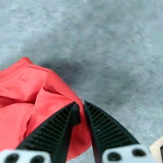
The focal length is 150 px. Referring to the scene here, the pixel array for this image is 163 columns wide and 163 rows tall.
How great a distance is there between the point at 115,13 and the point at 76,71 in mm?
108

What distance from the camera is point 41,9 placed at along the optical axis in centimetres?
24.4

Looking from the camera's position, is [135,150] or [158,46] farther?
[158,46]

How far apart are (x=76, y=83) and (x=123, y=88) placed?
76 mm

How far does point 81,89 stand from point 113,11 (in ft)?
0.43

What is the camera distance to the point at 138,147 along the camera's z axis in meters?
0.07

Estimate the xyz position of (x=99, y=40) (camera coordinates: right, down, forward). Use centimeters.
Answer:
(2.8, -6.5, 24.1)

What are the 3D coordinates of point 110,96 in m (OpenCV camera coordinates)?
(0.047, 0.024, 0.251)

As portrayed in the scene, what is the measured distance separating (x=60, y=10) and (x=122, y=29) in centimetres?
10.0

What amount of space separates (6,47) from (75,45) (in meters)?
0.11

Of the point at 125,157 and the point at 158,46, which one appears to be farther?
the point at 158,46

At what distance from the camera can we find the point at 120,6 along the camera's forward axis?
23.2 centimetres

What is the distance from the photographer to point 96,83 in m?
0.25

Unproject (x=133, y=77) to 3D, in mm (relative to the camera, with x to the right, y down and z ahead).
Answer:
(82, -6, 243)

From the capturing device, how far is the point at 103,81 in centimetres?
24.9

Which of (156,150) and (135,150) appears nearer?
(135,150)

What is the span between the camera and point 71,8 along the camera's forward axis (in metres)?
0.24

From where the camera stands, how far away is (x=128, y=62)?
24.1 centimetres

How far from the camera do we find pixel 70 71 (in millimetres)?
251

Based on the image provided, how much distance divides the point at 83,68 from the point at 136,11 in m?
0.12

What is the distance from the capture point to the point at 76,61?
249mm
